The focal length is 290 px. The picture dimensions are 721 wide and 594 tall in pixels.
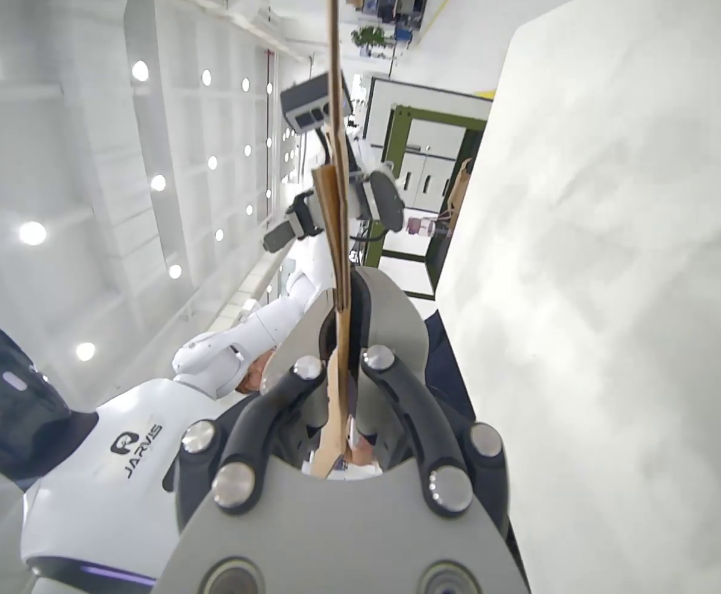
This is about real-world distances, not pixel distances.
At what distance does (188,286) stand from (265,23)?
534.7 centimetres

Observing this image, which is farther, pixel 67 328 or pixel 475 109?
pixel 67 328

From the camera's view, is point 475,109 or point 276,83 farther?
point 276,83

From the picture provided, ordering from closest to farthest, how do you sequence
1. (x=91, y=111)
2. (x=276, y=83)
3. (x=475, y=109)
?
(x=475, y=109) < (x=91, y=111) < (x=276, y=83)

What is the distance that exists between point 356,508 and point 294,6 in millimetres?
6960

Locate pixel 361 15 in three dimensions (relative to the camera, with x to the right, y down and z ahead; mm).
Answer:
(20, -5082, 4658)

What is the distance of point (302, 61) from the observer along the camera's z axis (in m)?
6.469

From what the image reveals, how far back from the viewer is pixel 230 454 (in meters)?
0.063

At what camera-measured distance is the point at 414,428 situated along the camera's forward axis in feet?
0.235

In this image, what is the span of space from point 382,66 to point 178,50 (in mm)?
3905

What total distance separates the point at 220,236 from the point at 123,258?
2357 mm

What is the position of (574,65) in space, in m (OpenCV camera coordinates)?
(0.262, -0.282, 0.312)

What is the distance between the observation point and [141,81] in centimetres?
379.3

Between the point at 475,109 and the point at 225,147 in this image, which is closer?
the point at 475,109

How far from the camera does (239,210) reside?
6.688 meters

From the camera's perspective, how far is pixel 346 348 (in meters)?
0.108

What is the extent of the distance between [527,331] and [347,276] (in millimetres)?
367

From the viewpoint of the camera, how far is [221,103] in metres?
5.349

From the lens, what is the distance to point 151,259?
4517mm

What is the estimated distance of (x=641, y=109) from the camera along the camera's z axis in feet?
0.753

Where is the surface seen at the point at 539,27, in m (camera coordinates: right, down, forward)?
(0.268, -0.402, 0.376)

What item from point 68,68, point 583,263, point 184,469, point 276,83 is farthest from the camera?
point 276,83

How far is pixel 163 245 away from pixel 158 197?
2.792 feet
